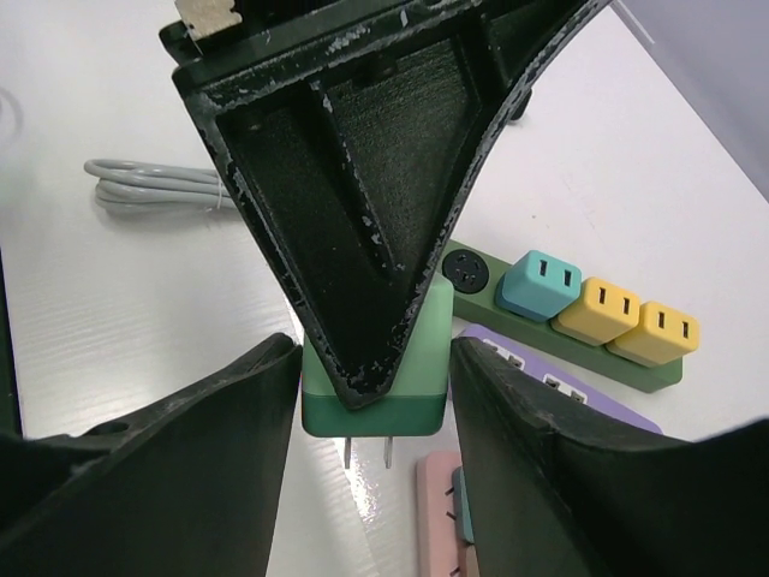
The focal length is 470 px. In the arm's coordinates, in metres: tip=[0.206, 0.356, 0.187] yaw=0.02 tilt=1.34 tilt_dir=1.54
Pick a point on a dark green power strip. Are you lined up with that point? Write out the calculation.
Dark green power strip: pixel (476, 307)
Spot straight below the gripper: (373, 343)
Gap right in the image ≈ 0.106 m
Gap up in the image ≈ 0.089 m
Image right, in the arm's axes = (cos(yaw), sin(yaw)) = (cos(0.02), sin(0.02)) = (1.000, 0.020)
Image up, in the arm's axes = (-sin(yaw), cos(yaw)) = (-0.020, 1.000)
Move = gap right × image right + gap up × image up = 0.106 × (1.000, 0.020) + 0.089 × (-0.020, 1.000) = (0.104, 0.091) m
New position = tip + move = (0.206, 0.356) + (0.104, 0.091) = (0.310, 0.447) m
Length of the move = √(0.104² + 0.091²) = 0.138 m
Lined up (within 0.02 m)? 0.138 ≥ 0.02, so no
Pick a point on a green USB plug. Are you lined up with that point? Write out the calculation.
Green USB plug: pixel (412, 408)
Spot straight below the gripper: (373, 343)
Gap right in the image ≈ 0.009 m
Gap up in the image ≈ -0.023 m
Image right, in the arm's axes = (cos(yaw), sin(yaw)) = (cos(0.02), sin(0.02)) = (1.000, 0.020)
Image up, in the arm's axes = (-sin(yaw), cos(yaw)) = (-0.020, 1.000)
Move = gap right × image right + gap up × image up = 0.009 × (1.000, 0.020) + (-0.023) × (-0.020, 1.000) = (0.009, -0.023) m
New position = tip + move = (0.206, 0.356) + (0.009, -0.023) = (0.215, 0.333) m
Length of the move = √(0.009² + (-0.023)²) = 0.025 m
Lined up (within 0.02 m)? 0.025 ≥ 0.02, so no
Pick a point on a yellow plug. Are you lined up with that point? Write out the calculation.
Yellow plug: pixel (666, 335)
Spot straight below the gripper: (373, 343)
Gap right in the image ≈ 0.214 m
Gap up in the image ≈ 0.058 m
Image right, in the arm's axes = (cos(yaw), sin(yaw)) = (cos(0.02), sin(0.02)) = (1.000, 0.020)
Image up, in the arm's axes = (-sin(yaw), cos(yaw)) = (-0.020, 1.000)
Move = gap right × image right + gap up × image up = 0.214 × (1.000, 0.020) + 0.058 × (-0.020, 1.000) = (0.213, 0.062) m
New position = tip + move = (0.206, 0.356) + (0.213, 0.062) = (0.419, 0.418) m
Length of the move = √(0.213² + 0.062²) = 0.222 m
Lined up (within 0.02 m)? 0.222 ≥ 0.02, so no
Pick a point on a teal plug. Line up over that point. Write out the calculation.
Teal plug: pixel (541, 285)
Spot straight below the gripper: (373, 343)
Gap right in the image ≈ 0.130 m
Gap up in the image ≈ 0.085 m
Image right, in the arm's axes = (cos(yaw), sin(yaw)) = (cos(0.02), sin(0.02)) = (1.000, 0.020)
Image up, in the arm's axes = (-sin(yaw), cos(yaw)) = (-0.020, 1.000)
Move = gap right × image right + gap up × image up = 0.130 × (1.000, 0.020) + 0.085 × (-0.020, 1.000) = (0.128, 0.088) m
New position = tip + move = (0.206, 0.356) + (0.128, 0.088) = (0.334, 0.444) m
Length of the move = √(0.128² + 0.088²) = 0.155 m
Lined up before the move (within 0.02 m)? 0.155 ≥ 0.02, so no
